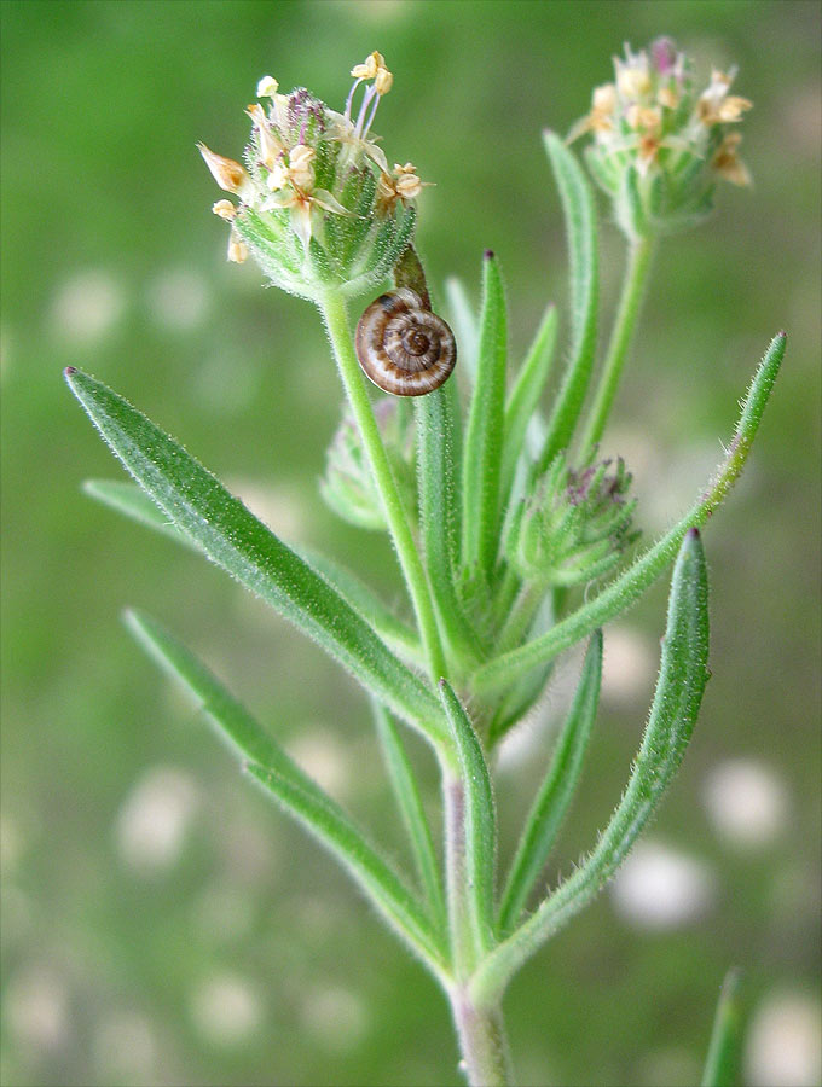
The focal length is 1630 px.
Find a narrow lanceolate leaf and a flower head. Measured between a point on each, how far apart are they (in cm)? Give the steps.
Narrow lanceolate leaf: pixel (646, 768), depth: about 9.2 cm
Flower head: pixel (317, 190), depth: about 8.4 cm
Gap in the image plane: about 3.6 cm
Depth gap = 9.2 - 8.4 = 0.8 cm
Total distance = sqrt(gap in the image plane^2 + depth gap^2) = sqrt(3.6^2 + 0.8^2) = 3.7 cm
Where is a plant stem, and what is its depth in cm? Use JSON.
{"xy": [385, 480], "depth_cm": 9.0}
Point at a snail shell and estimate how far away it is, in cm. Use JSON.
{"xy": [404, 344], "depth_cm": 8.6}
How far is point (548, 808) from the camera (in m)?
0.11
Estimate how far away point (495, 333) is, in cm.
10.1
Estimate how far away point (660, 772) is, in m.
0.09
